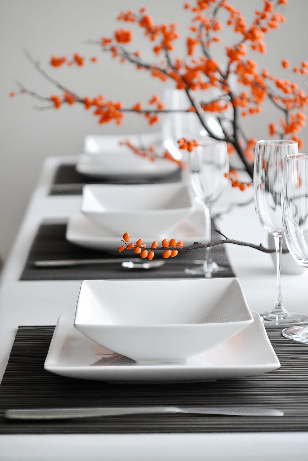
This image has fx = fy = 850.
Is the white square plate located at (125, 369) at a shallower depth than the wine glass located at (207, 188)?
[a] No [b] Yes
[b]
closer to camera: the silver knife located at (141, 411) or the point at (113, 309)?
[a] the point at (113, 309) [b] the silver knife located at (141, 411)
[b]
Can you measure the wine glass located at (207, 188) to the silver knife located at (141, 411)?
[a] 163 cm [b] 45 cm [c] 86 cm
[b]
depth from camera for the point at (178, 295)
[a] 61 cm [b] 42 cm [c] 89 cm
[c]
